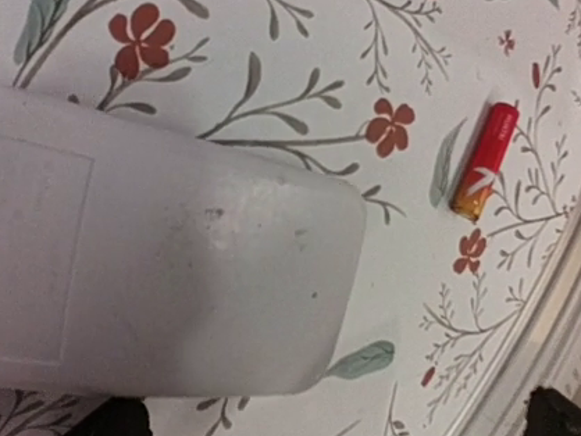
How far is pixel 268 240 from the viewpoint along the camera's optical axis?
0.096 m

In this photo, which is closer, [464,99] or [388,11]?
[388,11]

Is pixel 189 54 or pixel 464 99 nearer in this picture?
pixel 189 54

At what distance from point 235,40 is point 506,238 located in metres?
0.133

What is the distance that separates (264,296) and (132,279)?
28 mm

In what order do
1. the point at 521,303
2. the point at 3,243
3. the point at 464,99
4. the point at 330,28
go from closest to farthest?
the point at 3,243 < the point at 330,28 < the point at 464,99 < the point at 521,303

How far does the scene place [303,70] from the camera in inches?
4.45

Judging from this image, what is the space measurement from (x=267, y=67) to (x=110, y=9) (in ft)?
0.129

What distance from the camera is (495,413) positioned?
8.01 inches

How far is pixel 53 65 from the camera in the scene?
83mm

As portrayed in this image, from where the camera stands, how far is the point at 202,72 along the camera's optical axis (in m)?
0.100

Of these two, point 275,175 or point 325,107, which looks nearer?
point 275,175

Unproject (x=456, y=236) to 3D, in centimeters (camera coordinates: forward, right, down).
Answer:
(15.8, 5.7, 0.7)

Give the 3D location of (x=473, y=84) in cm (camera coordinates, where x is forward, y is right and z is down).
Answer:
(14.9, 6.2, -4.5)

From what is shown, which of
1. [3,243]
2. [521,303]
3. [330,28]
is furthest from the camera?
[521,303]

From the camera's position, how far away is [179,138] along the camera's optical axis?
0.085 meters

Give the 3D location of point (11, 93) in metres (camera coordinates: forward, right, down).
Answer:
(0.067, -0.046, -0.019)

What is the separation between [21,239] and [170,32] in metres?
0.053

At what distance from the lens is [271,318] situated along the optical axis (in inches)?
3.93

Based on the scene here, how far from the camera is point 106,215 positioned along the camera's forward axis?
0.254 ft

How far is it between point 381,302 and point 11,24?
0.406 ft

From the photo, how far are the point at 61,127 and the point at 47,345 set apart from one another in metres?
0.038

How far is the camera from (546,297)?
0.208 m
